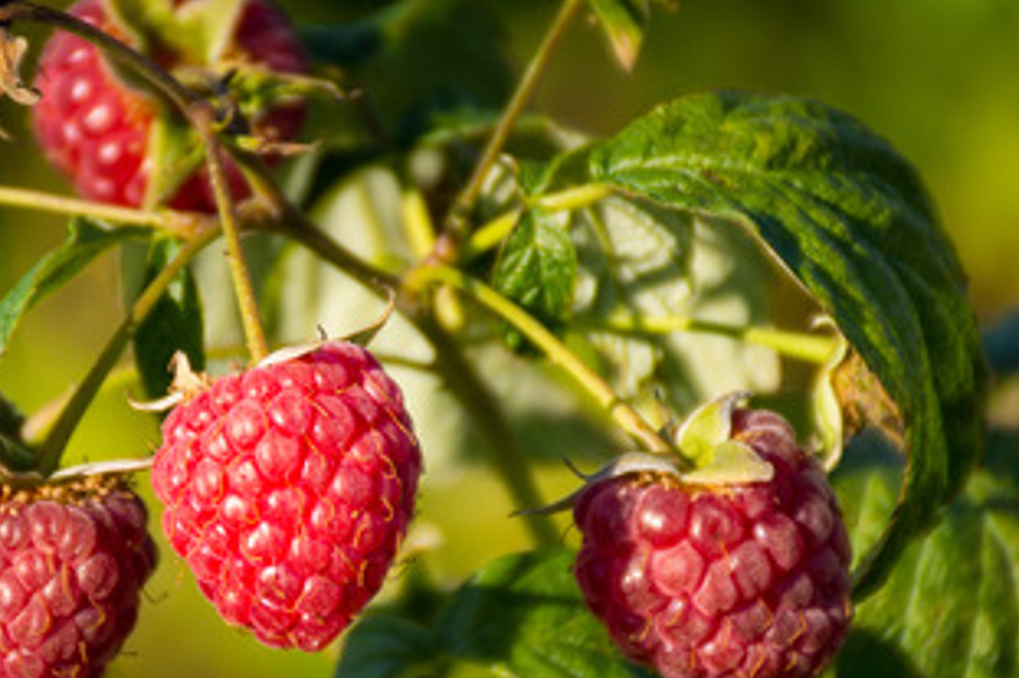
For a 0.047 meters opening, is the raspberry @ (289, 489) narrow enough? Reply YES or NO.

YES.

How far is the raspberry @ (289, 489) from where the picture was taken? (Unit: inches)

8.9 inches.

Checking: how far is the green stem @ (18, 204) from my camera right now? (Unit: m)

0.259 meters.

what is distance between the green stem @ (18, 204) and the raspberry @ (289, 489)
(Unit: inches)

1.7 inches.

